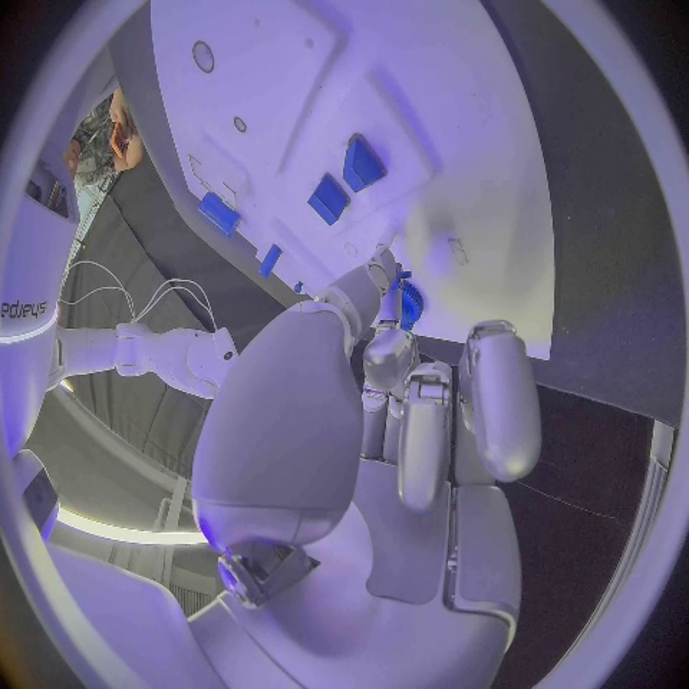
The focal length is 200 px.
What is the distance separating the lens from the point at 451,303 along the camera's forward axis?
0.544 ft

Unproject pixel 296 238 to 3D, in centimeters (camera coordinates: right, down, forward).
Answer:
(-6.4, -10.7, 22.5)

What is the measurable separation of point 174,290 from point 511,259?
1.349 meters

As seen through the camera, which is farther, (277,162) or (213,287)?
(213,287)

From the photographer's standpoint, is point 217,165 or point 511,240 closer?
point 511,240

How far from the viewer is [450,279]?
145 millimetres

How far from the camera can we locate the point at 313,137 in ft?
0.314

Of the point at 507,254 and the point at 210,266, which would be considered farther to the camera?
the point at 210,266

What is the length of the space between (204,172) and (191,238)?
654mm

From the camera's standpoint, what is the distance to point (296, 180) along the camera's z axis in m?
0.138

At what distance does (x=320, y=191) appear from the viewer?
0.372ft

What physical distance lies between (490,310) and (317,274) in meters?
0.217

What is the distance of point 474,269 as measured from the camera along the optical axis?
0.122 meters

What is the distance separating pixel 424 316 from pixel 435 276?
0.190ft

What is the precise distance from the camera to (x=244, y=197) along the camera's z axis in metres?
0.195

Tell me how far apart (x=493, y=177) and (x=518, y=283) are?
0.226 ft

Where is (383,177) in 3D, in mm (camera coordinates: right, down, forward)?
(21, -77, 95)

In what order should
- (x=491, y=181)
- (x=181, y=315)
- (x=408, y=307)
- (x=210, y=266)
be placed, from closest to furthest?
1. (x=491, y=181)
2. (x=408, y=307)
3. (x=210, y=266)
4. (x=181, y=315)

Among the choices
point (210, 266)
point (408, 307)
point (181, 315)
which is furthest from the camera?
point (181, 315)

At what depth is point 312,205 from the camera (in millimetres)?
121

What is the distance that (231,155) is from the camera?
0.454 ft

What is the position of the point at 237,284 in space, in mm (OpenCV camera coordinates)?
(-464, -206, 730)
